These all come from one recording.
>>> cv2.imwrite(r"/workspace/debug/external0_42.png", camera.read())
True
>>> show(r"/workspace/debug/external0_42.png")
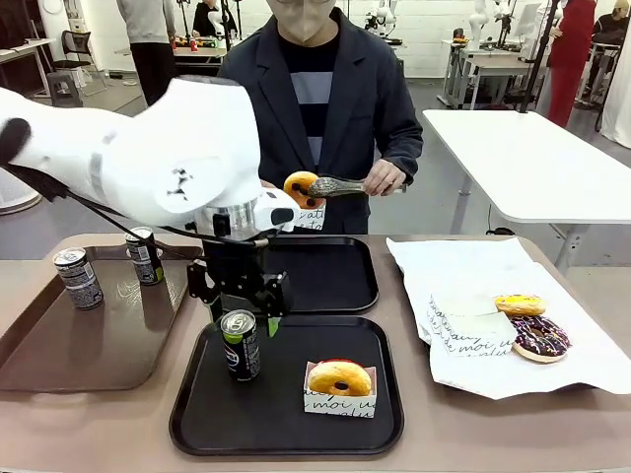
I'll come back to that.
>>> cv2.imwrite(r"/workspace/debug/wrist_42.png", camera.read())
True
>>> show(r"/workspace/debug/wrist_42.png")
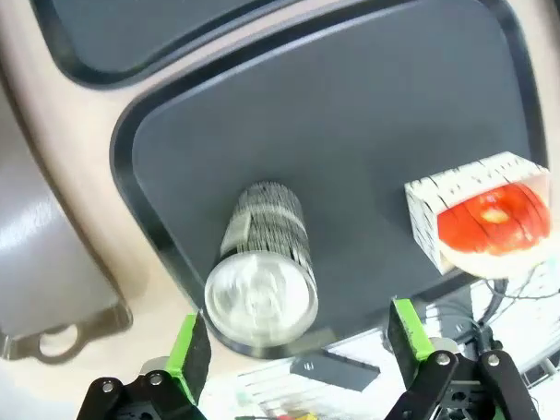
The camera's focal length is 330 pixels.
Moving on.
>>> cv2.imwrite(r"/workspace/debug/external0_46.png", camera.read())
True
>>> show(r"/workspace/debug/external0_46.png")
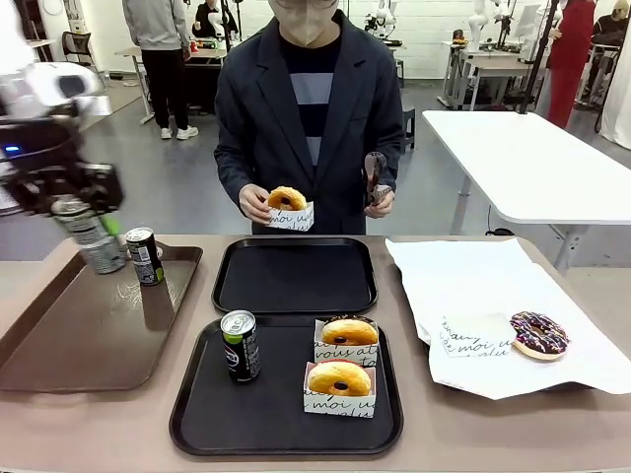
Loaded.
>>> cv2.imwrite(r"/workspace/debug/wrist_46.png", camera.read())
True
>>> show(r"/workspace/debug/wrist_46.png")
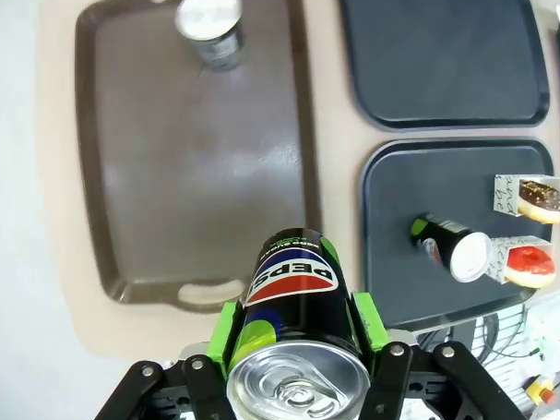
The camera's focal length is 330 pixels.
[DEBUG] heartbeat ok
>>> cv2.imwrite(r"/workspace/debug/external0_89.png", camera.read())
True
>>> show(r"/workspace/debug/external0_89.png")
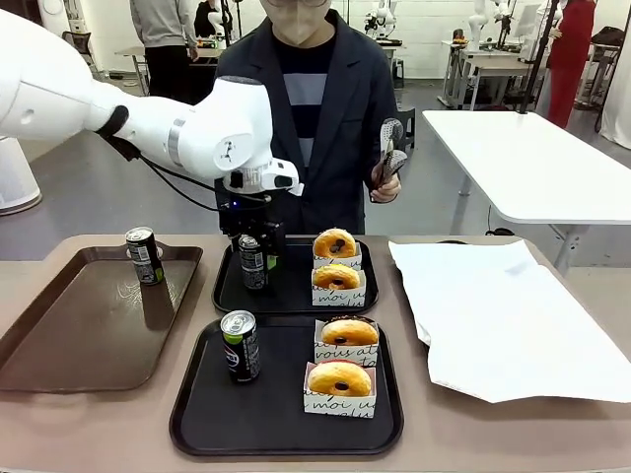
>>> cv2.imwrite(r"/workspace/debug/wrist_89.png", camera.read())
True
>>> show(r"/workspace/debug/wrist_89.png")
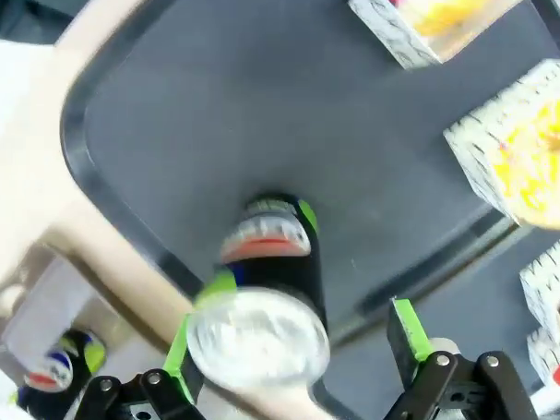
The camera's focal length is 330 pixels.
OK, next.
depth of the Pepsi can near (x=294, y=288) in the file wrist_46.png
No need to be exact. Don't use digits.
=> Thirteen centimetres
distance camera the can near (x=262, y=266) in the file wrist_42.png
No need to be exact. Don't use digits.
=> Fourteen centimetres
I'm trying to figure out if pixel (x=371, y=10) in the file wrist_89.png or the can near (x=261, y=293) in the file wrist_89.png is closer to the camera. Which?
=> The can near (x=261, y=293) in the file wrist_89.png
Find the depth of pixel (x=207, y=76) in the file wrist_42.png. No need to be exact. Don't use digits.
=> Twenty-two centimetres
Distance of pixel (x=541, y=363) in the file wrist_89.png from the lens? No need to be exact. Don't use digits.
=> Twenty-three centimetres
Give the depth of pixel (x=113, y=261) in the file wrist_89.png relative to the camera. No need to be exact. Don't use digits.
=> Twenty-four centimetres
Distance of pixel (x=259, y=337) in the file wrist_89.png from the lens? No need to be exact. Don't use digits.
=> Ten centimetres
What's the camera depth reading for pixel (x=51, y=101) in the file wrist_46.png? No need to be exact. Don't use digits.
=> Thirty-six centimetres
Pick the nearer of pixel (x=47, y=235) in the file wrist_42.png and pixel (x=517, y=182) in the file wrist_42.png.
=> Pixel (x=517, y=182) in the file wrist_42.png
